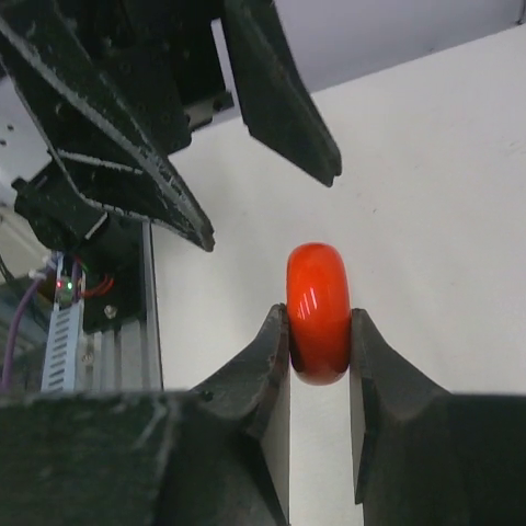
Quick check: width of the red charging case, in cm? That'd be about 1.9 cm.
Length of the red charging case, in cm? Roughly 4.7 cm.
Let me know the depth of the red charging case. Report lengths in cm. The depth is 13.0 cm.
